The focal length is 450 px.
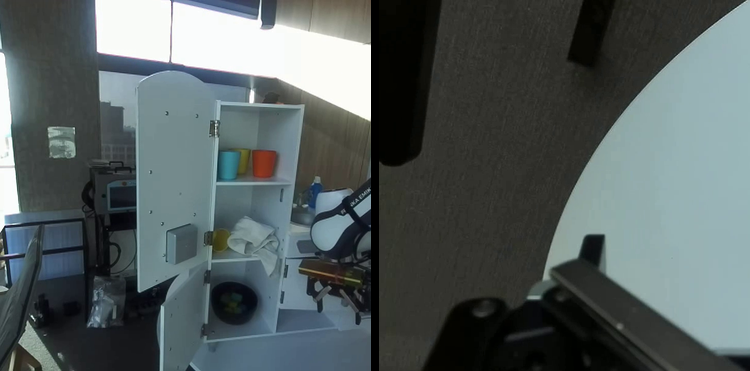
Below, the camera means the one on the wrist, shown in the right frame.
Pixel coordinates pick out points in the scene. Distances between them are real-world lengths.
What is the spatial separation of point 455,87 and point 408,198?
40.5 cm

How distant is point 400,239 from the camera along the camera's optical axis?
1.562m

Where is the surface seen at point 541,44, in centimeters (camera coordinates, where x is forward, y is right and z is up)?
(117.2, -5.6, 35.9)

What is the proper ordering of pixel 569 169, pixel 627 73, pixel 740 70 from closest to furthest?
pixel 740 70, pixel 627 73, pixel 569 169

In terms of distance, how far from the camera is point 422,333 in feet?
5.527

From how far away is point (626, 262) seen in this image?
47.2 centimetres

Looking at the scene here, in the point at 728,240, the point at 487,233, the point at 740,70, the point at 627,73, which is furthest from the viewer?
the point at 487,233

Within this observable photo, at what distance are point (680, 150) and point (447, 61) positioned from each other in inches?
39.58

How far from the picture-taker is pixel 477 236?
1.461 m

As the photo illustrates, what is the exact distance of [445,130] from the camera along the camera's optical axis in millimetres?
1361

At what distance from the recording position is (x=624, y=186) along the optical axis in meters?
0.443

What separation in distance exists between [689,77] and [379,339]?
1704 mm

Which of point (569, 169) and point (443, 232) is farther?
point (443, 232)

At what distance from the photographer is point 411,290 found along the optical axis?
1629 mm

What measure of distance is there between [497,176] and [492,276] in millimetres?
351

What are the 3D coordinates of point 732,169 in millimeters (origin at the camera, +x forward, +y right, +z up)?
(399, 156, 15)

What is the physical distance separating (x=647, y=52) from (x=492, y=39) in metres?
0.408

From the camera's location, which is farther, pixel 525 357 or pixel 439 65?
pixel 439 65

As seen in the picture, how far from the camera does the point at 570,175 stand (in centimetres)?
127.5

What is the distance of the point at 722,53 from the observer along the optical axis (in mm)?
374

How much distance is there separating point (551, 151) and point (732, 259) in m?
0.880

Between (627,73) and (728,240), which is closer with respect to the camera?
(728,240)

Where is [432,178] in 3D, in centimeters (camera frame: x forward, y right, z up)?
(143.7, -38.9, 1.9)
